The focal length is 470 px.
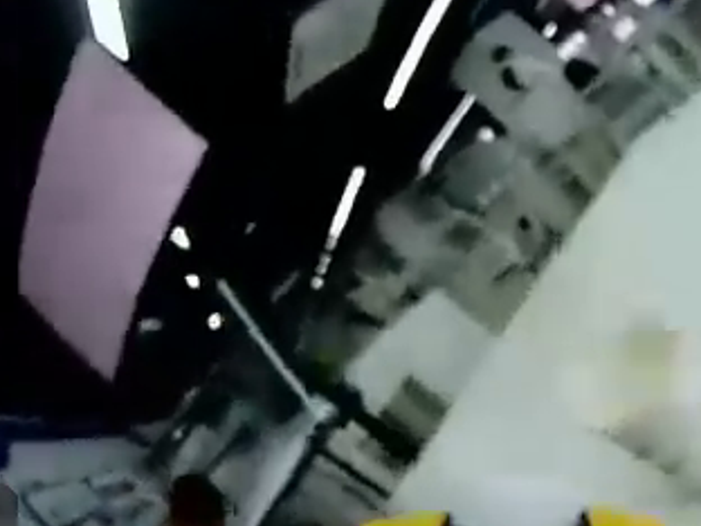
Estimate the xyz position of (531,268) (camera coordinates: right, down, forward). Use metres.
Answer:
(1.277, 0.033, 3.208)

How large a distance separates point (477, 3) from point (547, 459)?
5377 millimetres

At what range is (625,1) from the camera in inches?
105.79

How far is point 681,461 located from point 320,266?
5.491 meters

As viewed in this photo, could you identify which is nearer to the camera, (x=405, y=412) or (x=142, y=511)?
(x=405, y=412)

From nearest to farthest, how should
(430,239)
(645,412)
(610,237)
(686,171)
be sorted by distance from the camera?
(645,412) < (686,171) < (610,237) < (430,239)

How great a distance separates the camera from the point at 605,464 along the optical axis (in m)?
0.274

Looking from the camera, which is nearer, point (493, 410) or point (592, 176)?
point (493, 410)

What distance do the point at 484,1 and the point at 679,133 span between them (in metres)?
4.814

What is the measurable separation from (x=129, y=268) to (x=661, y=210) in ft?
2.709

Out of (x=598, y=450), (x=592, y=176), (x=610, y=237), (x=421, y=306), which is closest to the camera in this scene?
(x=598, y=450)

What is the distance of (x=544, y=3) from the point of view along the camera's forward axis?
2.984 metres

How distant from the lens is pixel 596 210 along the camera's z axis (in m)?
0.788

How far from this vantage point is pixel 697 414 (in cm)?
15.7

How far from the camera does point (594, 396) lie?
0.213 meters

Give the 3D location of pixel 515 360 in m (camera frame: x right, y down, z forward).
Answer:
(0.214, 0.129, 0.588)

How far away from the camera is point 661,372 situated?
0.180 m

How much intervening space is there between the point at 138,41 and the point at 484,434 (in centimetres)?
282.4

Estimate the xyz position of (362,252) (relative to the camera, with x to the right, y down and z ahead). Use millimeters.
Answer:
(142, -116, 5559)

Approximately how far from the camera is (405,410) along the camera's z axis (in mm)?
2032

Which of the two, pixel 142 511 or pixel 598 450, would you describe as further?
pixel 142 511

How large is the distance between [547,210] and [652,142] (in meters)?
3.269

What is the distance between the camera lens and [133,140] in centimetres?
67.5
